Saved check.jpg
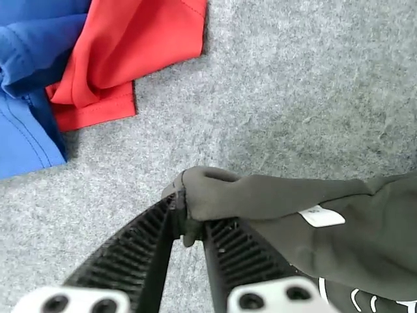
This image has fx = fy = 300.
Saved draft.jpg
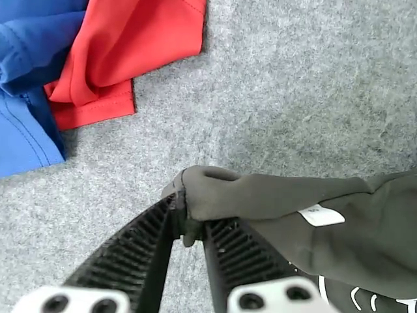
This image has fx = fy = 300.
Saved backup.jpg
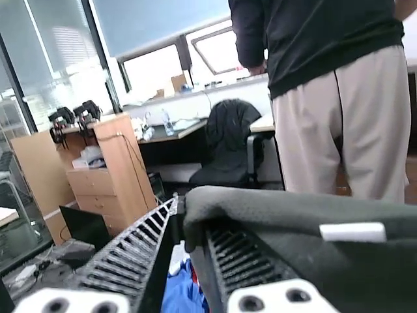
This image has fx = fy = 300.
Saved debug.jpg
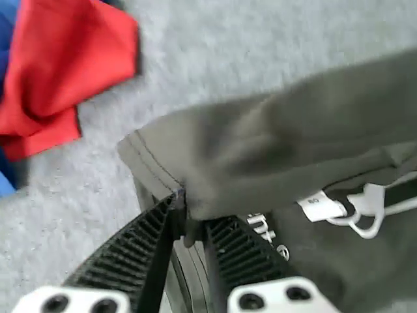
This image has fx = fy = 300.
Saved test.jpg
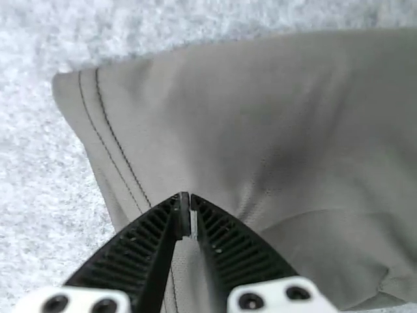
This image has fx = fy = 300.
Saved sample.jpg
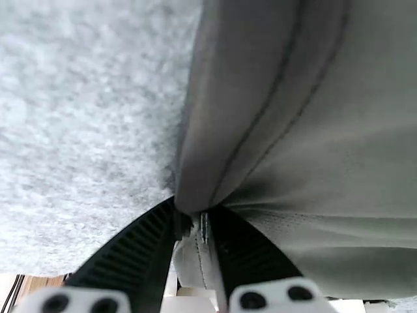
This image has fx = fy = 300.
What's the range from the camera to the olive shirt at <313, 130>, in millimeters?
80 mm.

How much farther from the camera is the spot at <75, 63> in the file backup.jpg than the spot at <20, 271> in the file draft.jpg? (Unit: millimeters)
2269 mm.

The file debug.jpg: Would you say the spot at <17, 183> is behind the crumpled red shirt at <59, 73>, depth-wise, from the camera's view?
Yes.

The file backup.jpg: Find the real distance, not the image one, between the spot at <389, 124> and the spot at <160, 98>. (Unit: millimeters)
1979 mm.

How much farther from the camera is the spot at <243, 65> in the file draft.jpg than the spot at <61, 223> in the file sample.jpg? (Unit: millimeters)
85 mm.

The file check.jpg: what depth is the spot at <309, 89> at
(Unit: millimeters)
222 mm.

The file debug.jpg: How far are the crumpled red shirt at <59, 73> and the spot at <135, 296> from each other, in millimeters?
191 mm.

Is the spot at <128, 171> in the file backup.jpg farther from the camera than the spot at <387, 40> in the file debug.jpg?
Yes.

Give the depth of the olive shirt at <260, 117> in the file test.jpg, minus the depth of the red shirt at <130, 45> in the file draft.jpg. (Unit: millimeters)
-75 mm.

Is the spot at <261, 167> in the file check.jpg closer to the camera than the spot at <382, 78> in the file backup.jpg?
Yes.

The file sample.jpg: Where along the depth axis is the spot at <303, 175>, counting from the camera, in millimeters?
100 mm.

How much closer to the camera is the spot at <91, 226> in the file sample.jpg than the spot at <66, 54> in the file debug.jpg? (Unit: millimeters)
72 mm.

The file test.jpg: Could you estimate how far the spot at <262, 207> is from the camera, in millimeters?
152 mm.

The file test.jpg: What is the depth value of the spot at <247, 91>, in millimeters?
125 mm.

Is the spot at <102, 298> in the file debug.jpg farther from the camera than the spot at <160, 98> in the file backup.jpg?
No.

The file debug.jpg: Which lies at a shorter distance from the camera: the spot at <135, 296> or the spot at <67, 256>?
The spot at <135, 296>.

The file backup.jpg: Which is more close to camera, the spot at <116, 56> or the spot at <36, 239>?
The spot at <36, 239>.

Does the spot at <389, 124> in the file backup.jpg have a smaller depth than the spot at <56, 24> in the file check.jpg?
No.

